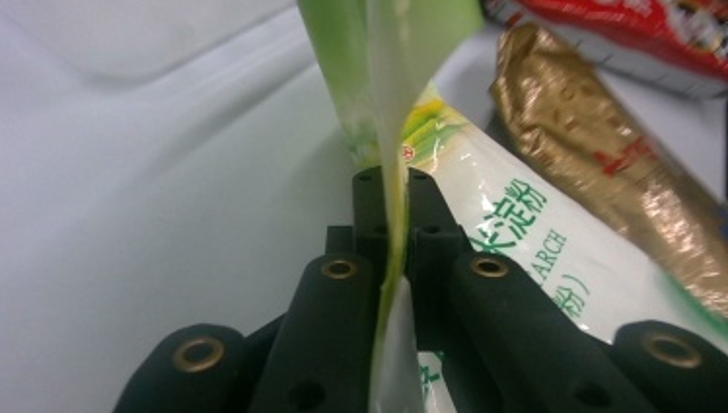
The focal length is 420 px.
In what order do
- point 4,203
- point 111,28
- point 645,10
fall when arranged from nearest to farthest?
point 4,203
point 111,28
point 645,10

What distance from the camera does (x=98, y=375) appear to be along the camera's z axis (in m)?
0.101

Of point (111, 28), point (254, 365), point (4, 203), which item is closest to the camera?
point (254, 365)

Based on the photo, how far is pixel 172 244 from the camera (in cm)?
12.5

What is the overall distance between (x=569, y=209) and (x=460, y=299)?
0.082m

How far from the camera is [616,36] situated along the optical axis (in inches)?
9.70

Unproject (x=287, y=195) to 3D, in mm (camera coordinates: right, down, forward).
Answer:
(-27, -4, 147)

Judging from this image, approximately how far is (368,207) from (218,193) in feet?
0.215

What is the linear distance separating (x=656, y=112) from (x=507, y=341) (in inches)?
10.82

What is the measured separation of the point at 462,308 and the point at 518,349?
14 mm

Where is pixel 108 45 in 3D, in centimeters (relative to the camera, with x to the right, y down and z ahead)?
(-9.6, -6.0, 15.8)

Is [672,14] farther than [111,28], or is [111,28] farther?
[672,14]

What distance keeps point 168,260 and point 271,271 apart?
30 mm

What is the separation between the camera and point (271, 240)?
0.446 ft

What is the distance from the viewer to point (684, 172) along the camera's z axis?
0.176 m

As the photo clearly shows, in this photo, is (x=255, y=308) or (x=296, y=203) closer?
(x=255, y=308)

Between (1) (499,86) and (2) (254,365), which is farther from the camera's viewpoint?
(1) (499,86)

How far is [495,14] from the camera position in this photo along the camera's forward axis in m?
0.249

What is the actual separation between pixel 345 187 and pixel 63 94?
0.328ft

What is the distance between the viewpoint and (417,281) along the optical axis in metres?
0.082

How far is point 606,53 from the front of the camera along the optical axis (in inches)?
10.10

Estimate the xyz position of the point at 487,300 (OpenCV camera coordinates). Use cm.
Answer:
(2.0, 1.5, 6.8)

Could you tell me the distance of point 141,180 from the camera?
133mm
